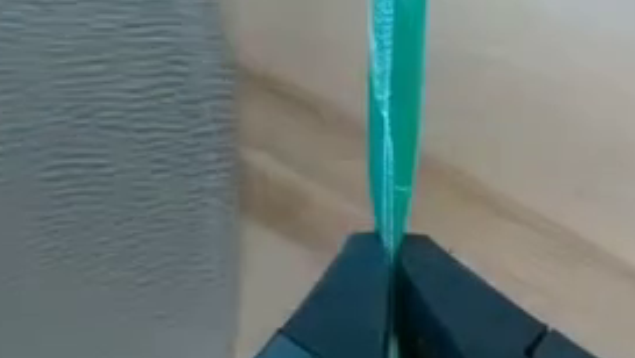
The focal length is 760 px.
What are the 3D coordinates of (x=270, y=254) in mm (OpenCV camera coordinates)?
(-8, 13, 134)

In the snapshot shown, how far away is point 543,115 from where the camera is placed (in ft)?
0.41

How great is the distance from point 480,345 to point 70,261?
8.3 centimetres

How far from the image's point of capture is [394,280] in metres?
0.09

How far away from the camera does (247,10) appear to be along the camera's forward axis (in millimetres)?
122

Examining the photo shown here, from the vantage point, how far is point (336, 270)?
3.63 inches

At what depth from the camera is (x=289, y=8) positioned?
0.12 m

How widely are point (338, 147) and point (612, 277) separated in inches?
2.13

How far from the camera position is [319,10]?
12.2 centimetres

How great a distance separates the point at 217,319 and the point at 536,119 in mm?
65

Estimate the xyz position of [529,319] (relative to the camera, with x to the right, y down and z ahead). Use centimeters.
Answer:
(2.2, 1.4, 7.9)

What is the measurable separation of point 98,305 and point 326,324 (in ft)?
0.23

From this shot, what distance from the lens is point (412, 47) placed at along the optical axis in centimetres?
12.3

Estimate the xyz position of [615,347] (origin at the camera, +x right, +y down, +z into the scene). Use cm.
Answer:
(5.4, 3.0, 13.7)

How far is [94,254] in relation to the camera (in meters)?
0.13

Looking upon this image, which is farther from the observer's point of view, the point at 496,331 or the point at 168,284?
the point at 168,284

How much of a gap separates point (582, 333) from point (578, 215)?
0.02 m

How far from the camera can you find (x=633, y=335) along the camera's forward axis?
0.448 feet

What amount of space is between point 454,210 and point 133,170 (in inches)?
2.16

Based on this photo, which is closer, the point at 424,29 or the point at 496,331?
the point at 496,331
